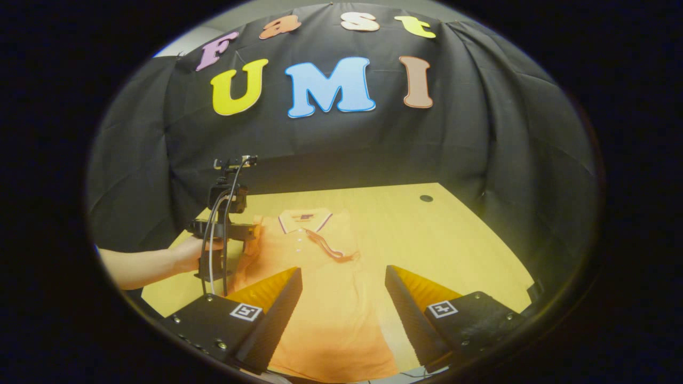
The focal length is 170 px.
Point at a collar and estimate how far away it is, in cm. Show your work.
Position in the image: (309, 219)
Endpoints: (279, 222), (329, 218)
Apparent size = √((329 − 279)² + (222 − 218)²) = 50 px
Actual size ≈ 15.7 cm
Depth = focal length × actual size ÷ apparent size = 170 × 15.7 ÷ 50 = 53.4 cm
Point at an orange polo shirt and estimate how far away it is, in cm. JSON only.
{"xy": [342, 318], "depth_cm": 23.4}
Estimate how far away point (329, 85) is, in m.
0.57
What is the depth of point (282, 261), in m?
0.36
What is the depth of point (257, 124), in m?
0.61
